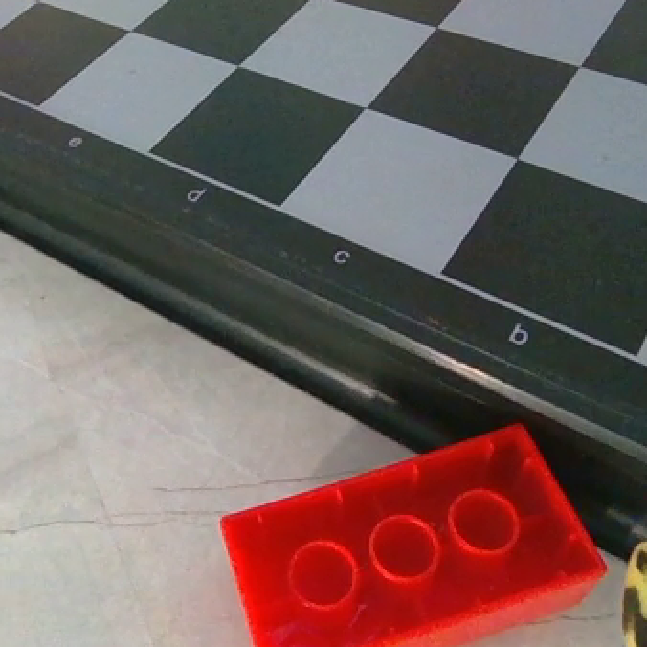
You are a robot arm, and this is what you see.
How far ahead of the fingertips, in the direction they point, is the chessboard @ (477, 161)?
Still 10.3 cm.
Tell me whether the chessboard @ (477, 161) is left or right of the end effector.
I'd say right.
